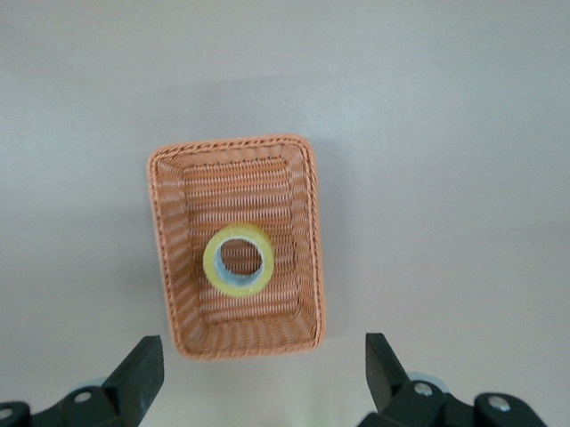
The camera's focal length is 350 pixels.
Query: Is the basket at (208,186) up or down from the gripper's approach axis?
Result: Up
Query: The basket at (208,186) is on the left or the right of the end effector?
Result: Left
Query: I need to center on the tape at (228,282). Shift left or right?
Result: Left
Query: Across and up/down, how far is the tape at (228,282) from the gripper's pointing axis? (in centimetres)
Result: 8.0 centimetres left, then 9.4 centimetres down
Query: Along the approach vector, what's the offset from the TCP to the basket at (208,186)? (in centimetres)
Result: 41.2 centimetres
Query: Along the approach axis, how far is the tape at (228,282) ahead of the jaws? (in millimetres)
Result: 384 millimetres
